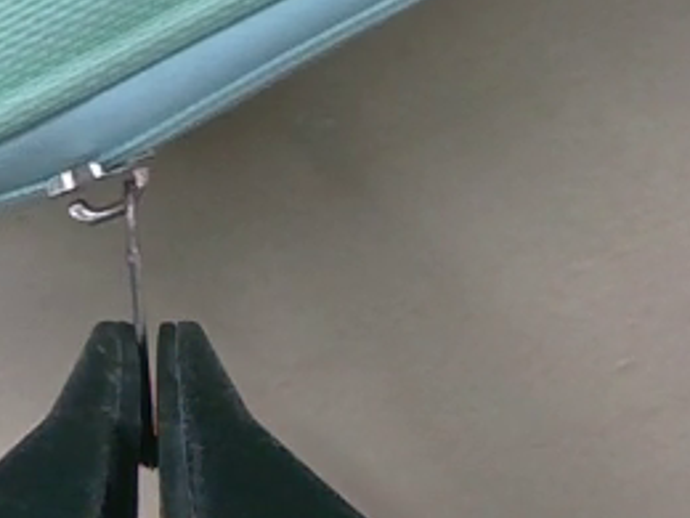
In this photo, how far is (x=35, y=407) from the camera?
0.720ft

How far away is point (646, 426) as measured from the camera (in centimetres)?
23.9

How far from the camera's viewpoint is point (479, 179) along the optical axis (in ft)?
0.758

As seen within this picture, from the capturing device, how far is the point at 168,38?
0.407ft

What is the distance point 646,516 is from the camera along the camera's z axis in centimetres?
23.9

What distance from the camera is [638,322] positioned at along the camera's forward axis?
0.779ft

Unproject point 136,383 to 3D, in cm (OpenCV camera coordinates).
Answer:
(-2.2, 1.3, 11.9)

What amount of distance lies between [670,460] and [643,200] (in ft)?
0.169

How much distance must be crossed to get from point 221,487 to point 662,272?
0.164m

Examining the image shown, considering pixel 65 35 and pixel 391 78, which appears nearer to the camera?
pixel 65 35

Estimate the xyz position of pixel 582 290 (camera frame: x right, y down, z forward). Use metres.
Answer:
(0.045, 0.006, 0.235)

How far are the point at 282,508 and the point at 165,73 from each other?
0.057 m

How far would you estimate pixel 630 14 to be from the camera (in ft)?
0.770

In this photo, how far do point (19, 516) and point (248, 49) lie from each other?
0.063 metres

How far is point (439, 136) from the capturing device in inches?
9.03

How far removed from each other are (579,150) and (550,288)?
28mm

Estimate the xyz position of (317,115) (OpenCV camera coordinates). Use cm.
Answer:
(-0.6, -2.8, 22.5)

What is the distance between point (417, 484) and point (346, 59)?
84mm

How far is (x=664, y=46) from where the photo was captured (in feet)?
0.775

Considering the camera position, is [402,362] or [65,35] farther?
[402,362]
